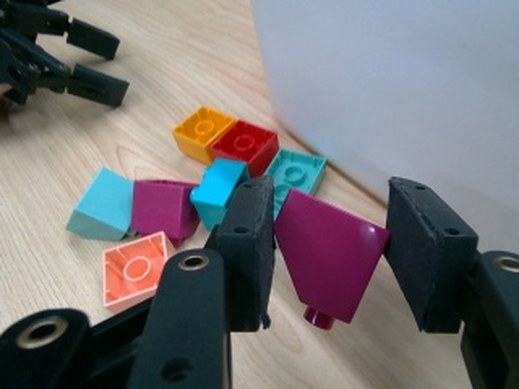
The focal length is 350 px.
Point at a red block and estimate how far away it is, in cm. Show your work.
Location: (247, 145)
Endpoints: (225, 134), (271, 158)
Span in the image = √((271 - 225)² + (158 - 134)²) = 52 px
Actual span ≈ 3.5 cm
Depth = focal length × actual span / span in the image = 350 × 3.5 / 52 = 23.6 cm
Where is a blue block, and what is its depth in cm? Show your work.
Location: (101, 214)
Endpoints: (92, 238), (120, 177)
Span in the image = √((120 - 92)² + (238 - 177)²) = 67 px
Actual span ≈ 3.9 cm
Depth = focal length × actual span / span in the image = 350 × 3.9 / 67 = 20.4 cm
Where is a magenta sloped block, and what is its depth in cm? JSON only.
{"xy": [333, 243], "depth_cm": 9.6}
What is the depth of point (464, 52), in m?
0.109
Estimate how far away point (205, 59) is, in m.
0.334
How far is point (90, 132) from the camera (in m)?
0.277
